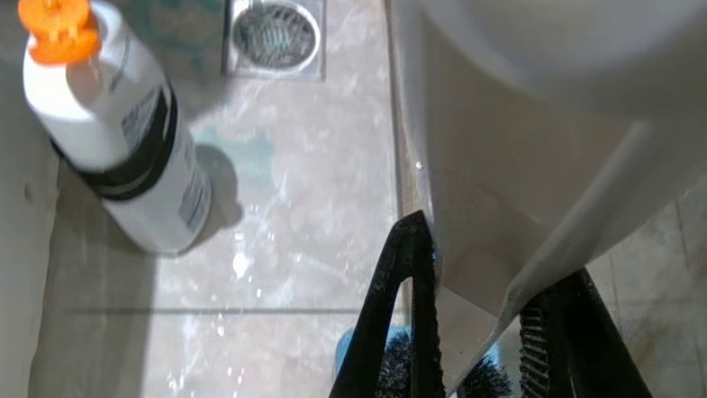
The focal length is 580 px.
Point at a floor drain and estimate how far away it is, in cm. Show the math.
Location: (277, 18)
Edge pixels: (229, 31), (321, 36)
Size in the image = sqrt((321 - 229)**2 + (36 - 31)**2) = 92 px
True size ~ 9.2 cm
Depth = focal length * true size / size in the image = 580 * 9.2 / 92 = 58.0 cm
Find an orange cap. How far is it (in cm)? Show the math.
Location: (53, 9)
Edge pixels: (29, 31), (90, 12)
Size in the image = sqrt((90 - 29)**2 + (31 - 12)**2) = 64 px
True size ~ 2.8 cm
Depth = focal length * true size / size in the image = 580 * 2.8 / 64 = 25.4 cm
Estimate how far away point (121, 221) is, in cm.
43.2
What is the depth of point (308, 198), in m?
0.549
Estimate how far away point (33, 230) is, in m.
0.468
